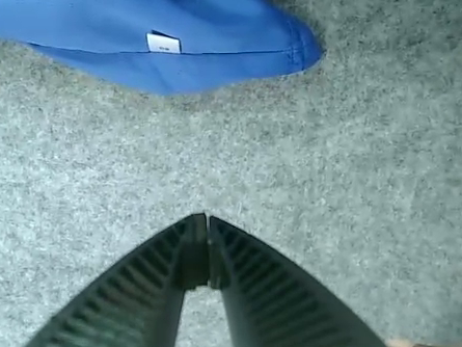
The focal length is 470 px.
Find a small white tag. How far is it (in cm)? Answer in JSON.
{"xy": [163, 44], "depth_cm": 20.3}
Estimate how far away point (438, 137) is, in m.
0.23
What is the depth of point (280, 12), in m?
0.21
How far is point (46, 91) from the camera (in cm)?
25.3
